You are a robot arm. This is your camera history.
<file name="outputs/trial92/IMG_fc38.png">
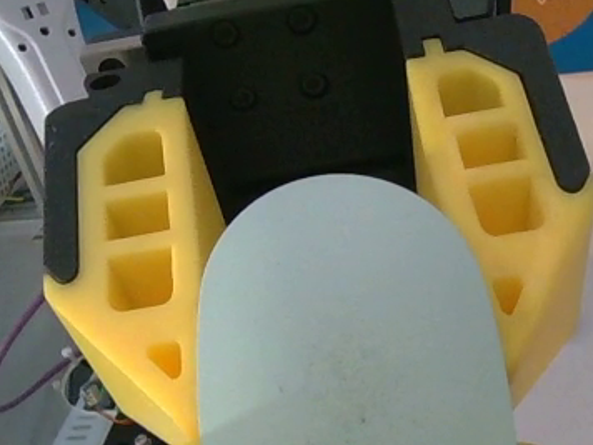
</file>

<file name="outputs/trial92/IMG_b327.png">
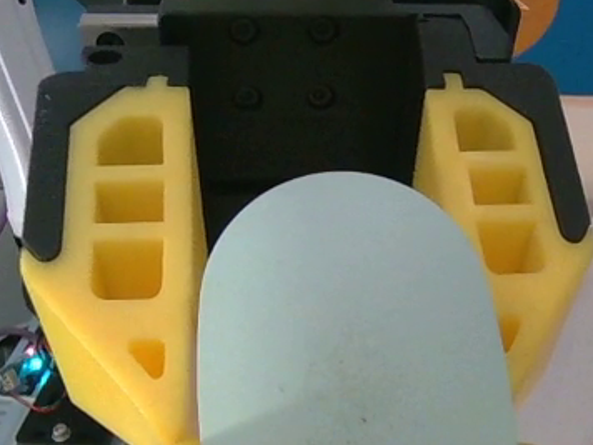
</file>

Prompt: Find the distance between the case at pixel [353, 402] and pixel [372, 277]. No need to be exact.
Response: 16 mm

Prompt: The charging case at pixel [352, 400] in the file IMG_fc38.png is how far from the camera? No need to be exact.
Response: 77 mm

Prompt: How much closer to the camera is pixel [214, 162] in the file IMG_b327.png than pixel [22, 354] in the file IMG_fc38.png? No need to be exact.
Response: 510 mm

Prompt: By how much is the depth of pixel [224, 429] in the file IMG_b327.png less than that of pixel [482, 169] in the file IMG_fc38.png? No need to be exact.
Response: 27 mm

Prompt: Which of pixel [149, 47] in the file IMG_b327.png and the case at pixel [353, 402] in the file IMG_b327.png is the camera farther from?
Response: pixel [149, 47] in the file IMG_b327.png

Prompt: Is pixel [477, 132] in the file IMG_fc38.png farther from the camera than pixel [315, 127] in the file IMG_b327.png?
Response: no

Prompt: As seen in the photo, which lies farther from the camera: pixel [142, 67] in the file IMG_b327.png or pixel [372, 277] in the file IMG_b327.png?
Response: pixel [142, 67] in the file IMG_b327.png

